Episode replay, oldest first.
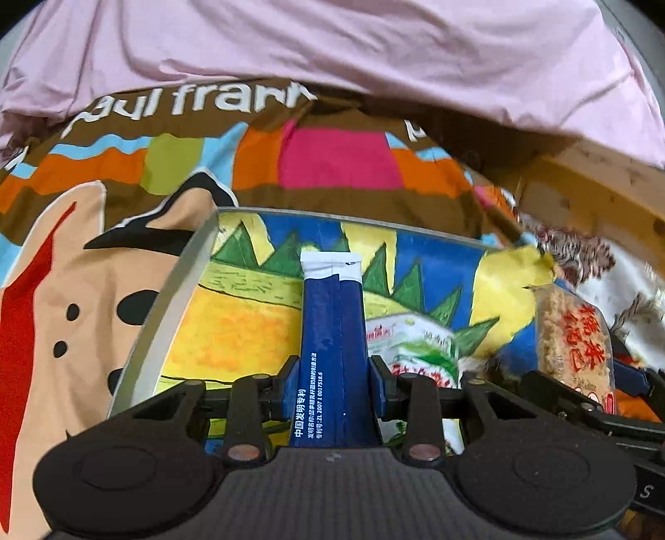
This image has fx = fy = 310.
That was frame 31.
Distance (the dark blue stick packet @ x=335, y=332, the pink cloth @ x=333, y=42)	0.45 m
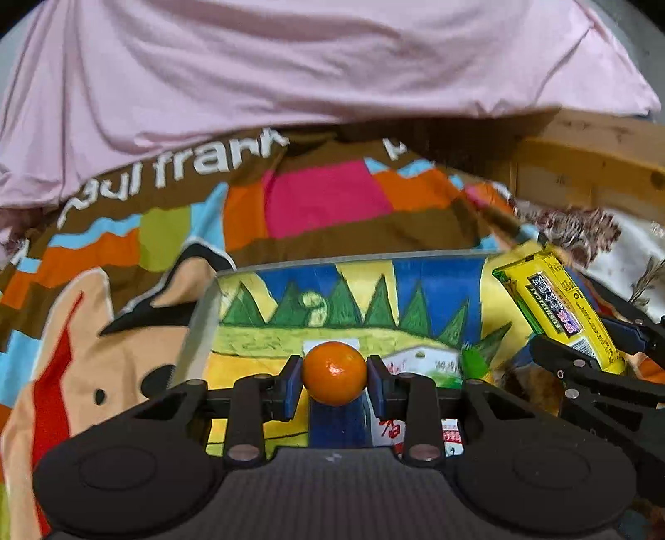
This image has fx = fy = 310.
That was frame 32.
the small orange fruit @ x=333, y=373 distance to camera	0.13 m
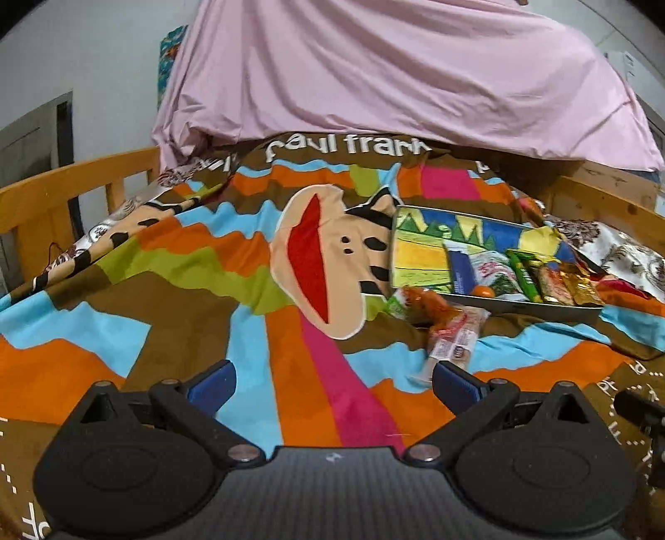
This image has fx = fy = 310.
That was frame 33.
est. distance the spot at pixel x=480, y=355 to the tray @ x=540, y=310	0.14 m
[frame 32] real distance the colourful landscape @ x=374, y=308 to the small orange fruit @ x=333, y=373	0.16 m
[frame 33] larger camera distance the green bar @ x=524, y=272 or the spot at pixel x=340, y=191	the spot at pixel x=340, y=191
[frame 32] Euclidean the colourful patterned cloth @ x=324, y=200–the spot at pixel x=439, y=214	0.14 m
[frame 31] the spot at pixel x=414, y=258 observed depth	0.29 m
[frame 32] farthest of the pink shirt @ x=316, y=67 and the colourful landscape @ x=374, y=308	the pink shirt
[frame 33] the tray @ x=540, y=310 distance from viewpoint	0.36 m
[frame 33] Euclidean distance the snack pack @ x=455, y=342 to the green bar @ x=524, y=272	0.25 m
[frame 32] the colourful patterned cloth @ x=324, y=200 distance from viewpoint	0.35 m
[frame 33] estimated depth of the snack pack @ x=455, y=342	0.29 m
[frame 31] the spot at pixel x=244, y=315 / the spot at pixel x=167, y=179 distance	0.17 m
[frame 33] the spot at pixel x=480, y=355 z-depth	0.31 m
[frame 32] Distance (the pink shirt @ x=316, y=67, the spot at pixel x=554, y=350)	0.48 m
